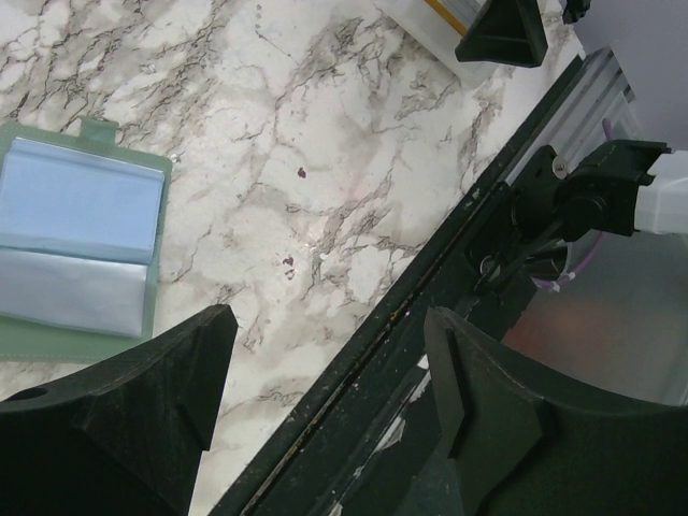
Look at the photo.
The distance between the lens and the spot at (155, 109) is thirty-two centimetres.
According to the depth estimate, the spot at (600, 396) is seven centimetres from the camera.
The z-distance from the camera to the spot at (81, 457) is seven centimetres.
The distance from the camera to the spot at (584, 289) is fifty-six centimetres.
